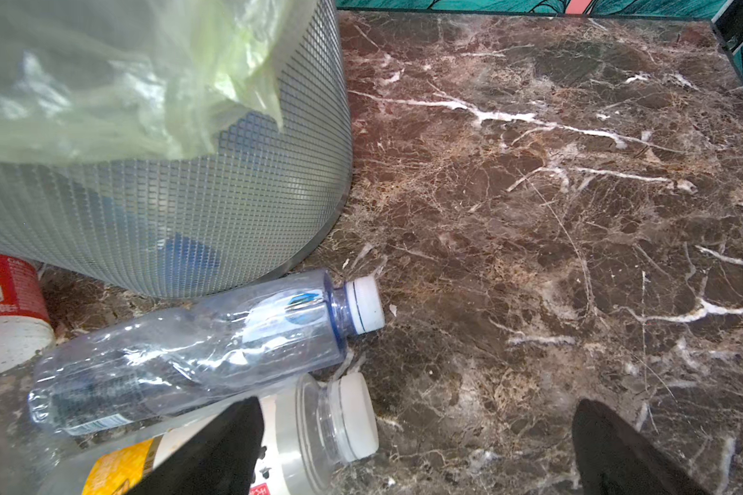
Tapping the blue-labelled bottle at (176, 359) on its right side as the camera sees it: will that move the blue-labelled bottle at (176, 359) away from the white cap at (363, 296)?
yes

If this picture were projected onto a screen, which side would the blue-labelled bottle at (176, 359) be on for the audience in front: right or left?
left

